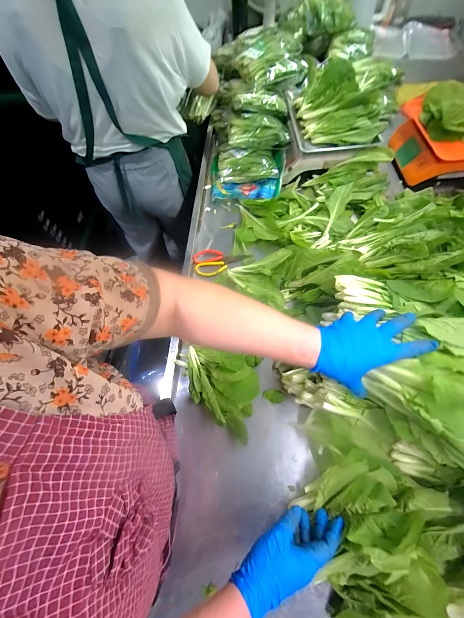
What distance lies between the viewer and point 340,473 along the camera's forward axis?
426 mm

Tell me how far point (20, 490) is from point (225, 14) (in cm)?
201.3

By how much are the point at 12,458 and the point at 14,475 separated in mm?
11

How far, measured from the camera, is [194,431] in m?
0.525

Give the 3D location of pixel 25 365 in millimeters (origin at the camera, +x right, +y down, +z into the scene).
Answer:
(-142, 39, 172)

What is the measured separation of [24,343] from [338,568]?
0.506 m

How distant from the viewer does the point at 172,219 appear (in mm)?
938

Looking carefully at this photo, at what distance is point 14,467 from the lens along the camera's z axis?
157 millimetres

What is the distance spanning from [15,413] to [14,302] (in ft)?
0.238

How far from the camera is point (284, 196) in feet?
2.601

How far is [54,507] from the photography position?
169 millimetres

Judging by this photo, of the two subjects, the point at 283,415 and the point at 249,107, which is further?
the point at 249,107

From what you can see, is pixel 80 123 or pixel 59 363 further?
pixel 80 123

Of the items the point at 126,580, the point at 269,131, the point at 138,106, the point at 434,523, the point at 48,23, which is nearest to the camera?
the point at 126,580

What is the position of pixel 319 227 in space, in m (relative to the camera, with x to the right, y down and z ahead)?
(0.247, -0.231, 0.705)

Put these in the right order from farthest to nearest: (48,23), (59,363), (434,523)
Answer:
(48,23) → (434,523) → (59,363)

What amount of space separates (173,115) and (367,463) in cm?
87.1

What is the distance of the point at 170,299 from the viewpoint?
305mm

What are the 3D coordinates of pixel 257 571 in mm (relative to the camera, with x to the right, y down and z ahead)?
(33, 339, 323)

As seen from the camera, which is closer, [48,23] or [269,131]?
[48,23]

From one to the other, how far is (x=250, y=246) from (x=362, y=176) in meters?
0.413

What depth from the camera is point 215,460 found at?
1.642ft

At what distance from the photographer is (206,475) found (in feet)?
1.607
